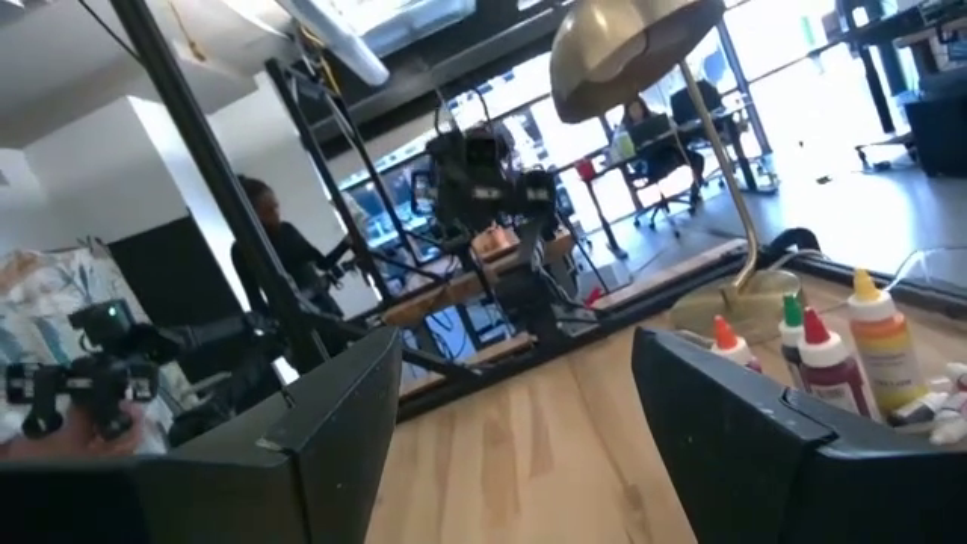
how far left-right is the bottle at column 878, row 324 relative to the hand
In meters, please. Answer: 0.286 meters to the right
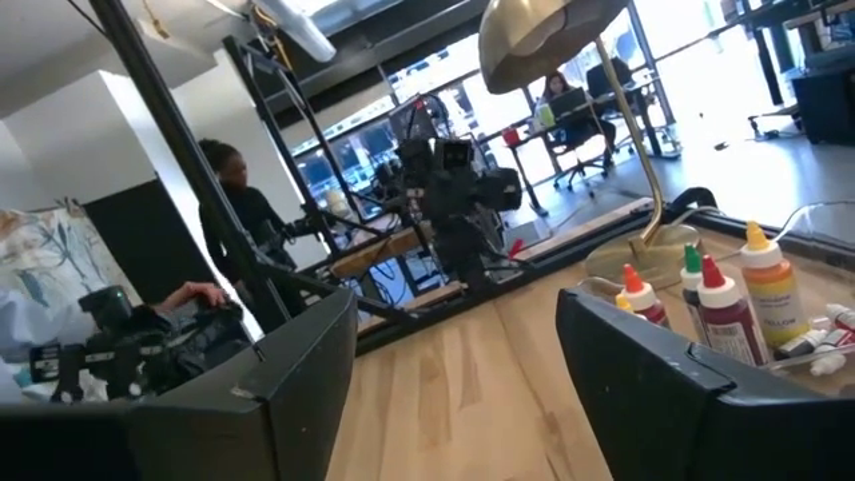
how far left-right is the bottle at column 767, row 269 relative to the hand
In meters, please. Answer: 0.279 meters to the right
